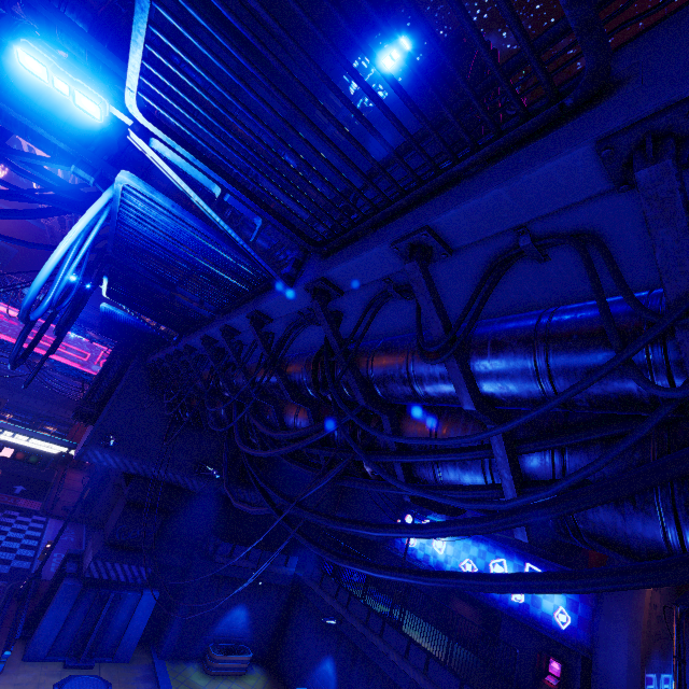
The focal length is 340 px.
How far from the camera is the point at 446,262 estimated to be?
3.11 metres

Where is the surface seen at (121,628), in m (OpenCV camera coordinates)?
(-10.01, 12.71, 15.43)

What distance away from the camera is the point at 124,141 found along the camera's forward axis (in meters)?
7.31

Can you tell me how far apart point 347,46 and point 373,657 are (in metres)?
21.6

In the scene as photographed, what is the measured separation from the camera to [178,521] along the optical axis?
18891mm

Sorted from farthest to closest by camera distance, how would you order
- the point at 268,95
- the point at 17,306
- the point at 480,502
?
1. the point at 17,306
2. the point at 268,95
3. the point at 480,502

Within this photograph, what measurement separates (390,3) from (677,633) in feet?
42.1

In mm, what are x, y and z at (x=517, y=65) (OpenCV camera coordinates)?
(1565, -2531, 3121)

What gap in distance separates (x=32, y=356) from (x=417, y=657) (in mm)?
35727

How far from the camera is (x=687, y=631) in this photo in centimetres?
1706

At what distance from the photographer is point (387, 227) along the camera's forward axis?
10.3ft

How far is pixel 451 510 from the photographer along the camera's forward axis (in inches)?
195

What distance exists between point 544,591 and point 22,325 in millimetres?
39229

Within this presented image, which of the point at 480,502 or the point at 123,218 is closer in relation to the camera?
the point at 480,502

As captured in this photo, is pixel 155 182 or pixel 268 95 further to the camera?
pixel 268 95

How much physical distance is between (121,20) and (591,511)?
11733 mm

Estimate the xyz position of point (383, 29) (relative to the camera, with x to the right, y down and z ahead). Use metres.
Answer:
(0.22, -1.75, 1.92)

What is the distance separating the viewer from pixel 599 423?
9.47ft

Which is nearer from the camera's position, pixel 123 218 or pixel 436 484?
pixel 436 484

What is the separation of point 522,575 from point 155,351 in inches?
580

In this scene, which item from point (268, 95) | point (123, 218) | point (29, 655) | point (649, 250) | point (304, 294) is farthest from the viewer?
point (29, 655)

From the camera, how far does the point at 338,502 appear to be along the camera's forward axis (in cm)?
2238

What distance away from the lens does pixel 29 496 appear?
103 feet
